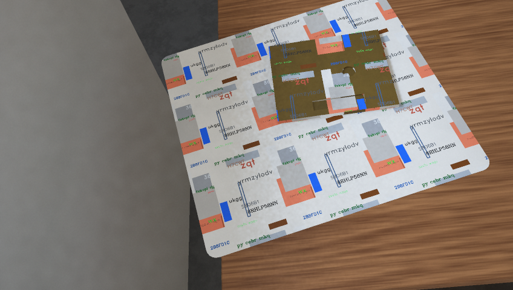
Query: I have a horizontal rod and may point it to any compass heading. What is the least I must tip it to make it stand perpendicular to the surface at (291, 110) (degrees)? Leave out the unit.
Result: 90
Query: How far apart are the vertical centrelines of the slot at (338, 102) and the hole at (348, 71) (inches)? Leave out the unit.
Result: 2.9
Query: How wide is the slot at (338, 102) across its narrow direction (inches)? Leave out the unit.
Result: 0.8
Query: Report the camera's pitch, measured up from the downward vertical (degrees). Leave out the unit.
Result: 31
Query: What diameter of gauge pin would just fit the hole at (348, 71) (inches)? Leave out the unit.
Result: 1.0
